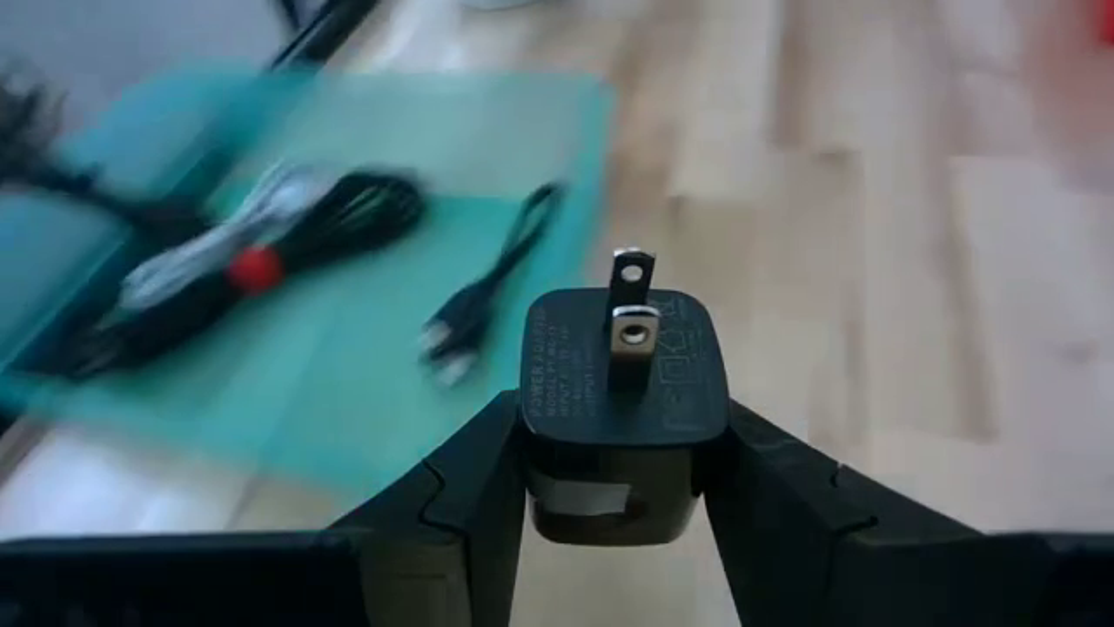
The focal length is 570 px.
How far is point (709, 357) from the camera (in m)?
0.093
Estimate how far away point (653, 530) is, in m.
0.099
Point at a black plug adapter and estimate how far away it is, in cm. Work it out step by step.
Location: (624, 399)
Edge pixels: (521, 397), (728, 397)
Apparent size = 728 − 521 = 207 px
Actual size ≈ 3.2 cm
Distance = focal length × actual size ÷ apparent size = 570 × 3.2 ÷ 207 = 8.8 cm
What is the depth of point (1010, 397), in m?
0.222
